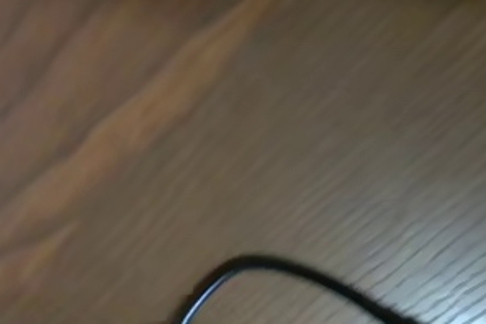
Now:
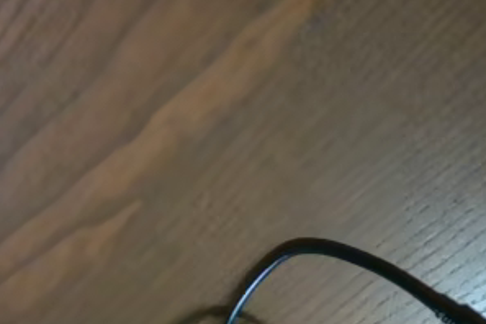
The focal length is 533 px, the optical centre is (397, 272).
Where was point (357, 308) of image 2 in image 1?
[305, 323]
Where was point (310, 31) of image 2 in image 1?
[249, 49]
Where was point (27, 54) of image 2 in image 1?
out of view
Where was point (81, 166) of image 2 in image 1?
[13, 184]
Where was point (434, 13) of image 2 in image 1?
[371, 32]
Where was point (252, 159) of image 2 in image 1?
[194, 176]
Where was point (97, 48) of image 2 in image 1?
[29, 64]
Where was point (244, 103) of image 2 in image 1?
[184, 120]
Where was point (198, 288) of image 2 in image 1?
[141, 308]
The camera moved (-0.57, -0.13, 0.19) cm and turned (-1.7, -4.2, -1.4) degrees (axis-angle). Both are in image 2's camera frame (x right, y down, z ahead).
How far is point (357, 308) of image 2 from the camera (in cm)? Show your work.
Same point in image 1: (305, 323)
Lens distortion: small
Corrected for the turn = (305, 323) rotated by (1.7, 4.2, 1.4) degrees = (344, 305)
Disparity in x = 344 - 357 = -13 px
Pixels from centre = 344 - 397 = -53 px
Depth = (focal length * move right - pixels from centre * move ahead) / disparity = (533 * (-0.57) - (-53) * 0.19) / (-13) = (-303.81 - (-10.07)) / (-13) = -293.74 / (-13) = 22.6 cm
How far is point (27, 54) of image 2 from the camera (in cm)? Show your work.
Same point in image 1: out of view, so can't triangulate
Depth by eye ~ 21.0 cm
